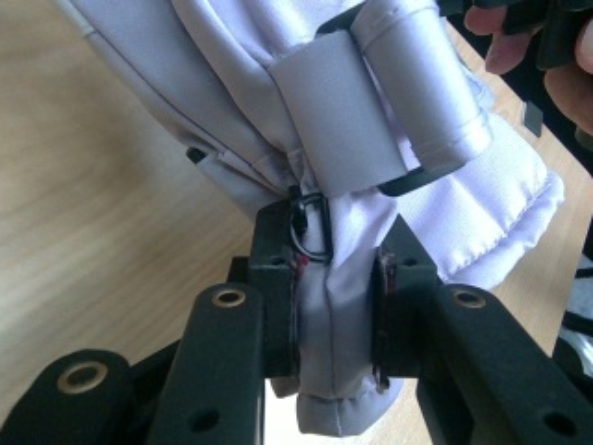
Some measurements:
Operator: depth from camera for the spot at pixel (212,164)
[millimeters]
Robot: 108mm.
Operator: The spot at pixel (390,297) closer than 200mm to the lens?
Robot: Yes.
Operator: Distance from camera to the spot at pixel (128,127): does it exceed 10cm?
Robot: Yes.
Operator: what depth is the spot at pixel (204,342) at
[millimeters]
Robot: 61mm.
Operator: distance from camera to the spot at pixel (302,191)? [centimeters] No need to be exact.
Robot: 9cm.
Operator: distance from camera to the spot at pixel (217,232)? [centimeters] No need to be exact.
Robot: 19cm.
